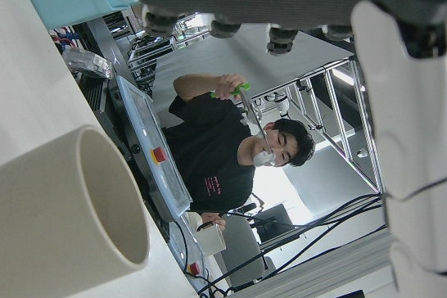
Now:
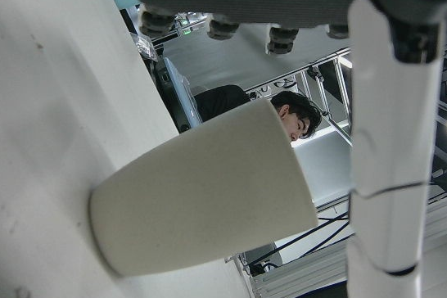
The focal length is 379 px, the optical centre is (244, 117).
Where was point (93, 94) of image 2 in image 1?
out of view
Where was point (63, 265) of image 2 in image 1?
out of view
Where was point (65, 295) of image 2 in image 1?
out of view
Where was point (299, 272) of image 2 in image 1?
out of view
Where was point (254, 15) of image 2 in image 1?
on the gripper
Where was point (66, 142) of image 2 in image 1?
out of view
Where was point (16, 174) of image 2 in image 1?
out of view
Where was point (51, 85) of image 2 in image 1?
out of view
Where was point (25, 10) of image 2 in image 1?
out of view
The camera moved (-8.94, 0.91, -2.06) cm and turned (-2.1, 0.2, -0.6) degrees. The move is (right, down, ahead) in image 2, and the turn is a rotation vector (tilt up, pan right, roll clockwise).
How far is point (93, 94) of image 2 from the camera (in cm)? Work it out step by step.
In image 1: out of view, so can't triangulate
Depth ≈ 27.4 cm
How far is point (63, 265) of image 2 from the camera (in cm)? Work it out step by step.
In image 1: out of view, so can't triangulate
Depth ≈ 15.9 cm
